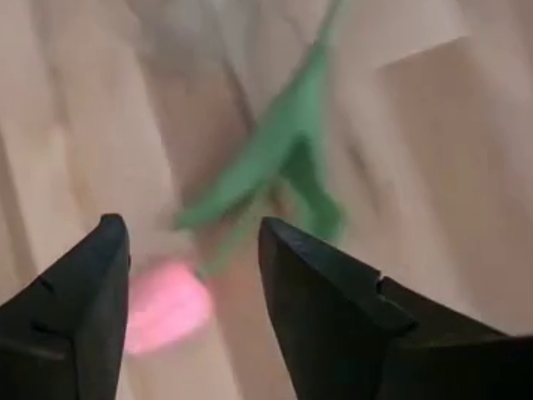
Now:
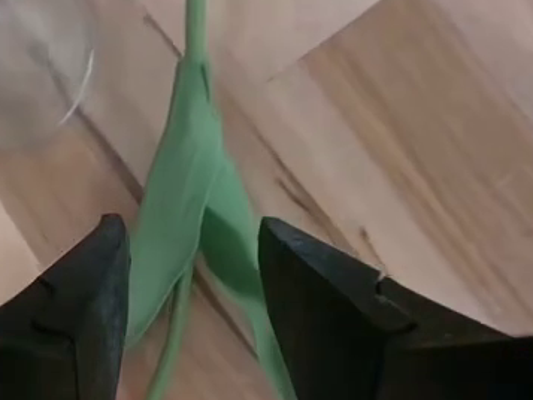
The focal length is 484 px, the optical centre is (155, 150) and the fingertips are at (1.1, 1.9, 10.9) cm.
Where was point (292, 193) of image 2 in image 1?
[355, 152]
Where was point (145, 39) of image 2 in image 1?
[284, 33]
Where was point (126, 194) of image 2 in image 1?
[242, 125]
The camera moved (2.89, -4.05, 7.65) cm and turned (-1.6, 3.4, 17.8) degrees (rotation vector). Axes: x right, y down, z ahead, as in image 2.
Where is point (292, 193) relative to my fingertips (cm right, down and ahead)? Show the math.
Same point in image 1: (355, 152)
Lens distortion: small
With the camera's turn undone = (355, 152) rotated by (1.6, -3.4, -17.8) degrees = (312, 83)
Disparity in y = 83 - 193 = -110 px
Pixels from centre = 83 - 150 = -67 px
Depth = (focal length * move down - pixels from centre * move ahead) / disparity = (484 * (-4.05) - (-67) * 7.65) / (-110) = (-1960.2 - (-512.55)) / (-110) = -1447.65 / (-110) = 13.2 cm
Right of the camera = (x - centre x) * depth / focal length = (292 - 155) * 13.2 / 484 = 3.7 cm
Down from the camera = (y - centre y) * depth / focal length = (193 - 150) * 13.2 / 484 = 1.2 cm
Offset = (right, down, depth) - fingertips = (3.7, 1.2, 13.2) - (1.1, 1.9, 10.9) = (2.6, -0.7, 2.3) cm
Is that point where the fingertips would close? no
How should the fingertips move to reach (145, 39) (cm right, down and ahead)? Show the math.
Same point in image 1: (284, 33)
Lens distortion: small
With the camera's turn undone = (284, 33) rotated by (1.6, -3.4, -17.8) degrees = (211, -9)
Disparity in x = 211 - 145 = 66 px
Pixels from centre = 211 - 155 = 56 px
Depth = (focal length * move right - pixels from centre * move ahead) / disparity = (484 * 2.89 - 56 * 7.65) / 66 = (1398.76 - 428.4) / 66 = 970.36 / 66 = 14.7 cm
Right of the camera = (x - centre x) * depth / focal length = (145 - 155) * 14.7 / 484 = -0.3 cm
Down from the camera = (y - centre y) * depth / focal length = (39 - 150) * 14.7 / 484 = -3.4 cm
Offset = (right, down, depth) - fingertips = (-0.3, -3.4, 14.7) - (1.1, 1.9, 10.9) = (-1.4, -5.3, 3.8) cm
Is that point where the fingertips would close? no
